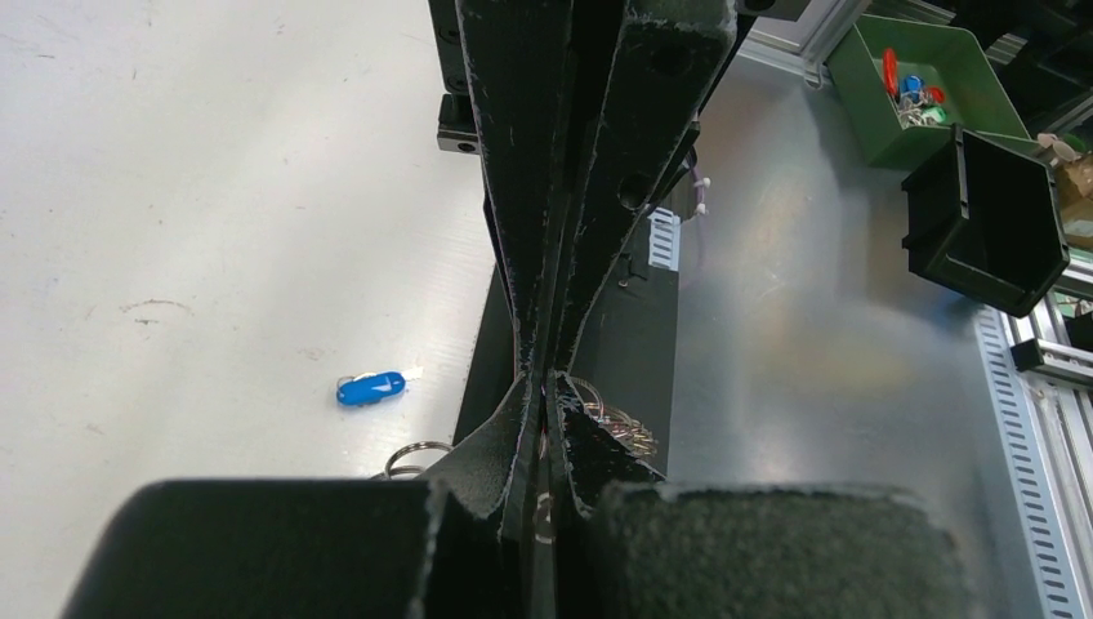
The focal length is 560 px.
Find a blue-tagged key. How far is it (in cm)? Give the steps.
Position in the image: (370, 387)
Opposite edges: (337, 392), (405, 385)
Size in the image = √((405 − 337)² + (392 − 385)²) = 68 px
True size ≈ 4.6 cm
Depth = focal length × true size / size in the image = 560 × 4.6 / 68 = 37.9 cm
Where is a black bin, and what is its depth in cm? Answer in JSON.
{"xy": [985, 244], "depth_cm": 61.6}
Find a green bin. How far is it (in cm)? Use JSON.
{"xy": [938, 54], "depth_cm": 74.3}
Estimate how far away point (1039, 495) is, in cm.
50.3
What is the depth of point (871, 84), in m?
0.635
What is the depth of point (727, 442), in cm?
45.4
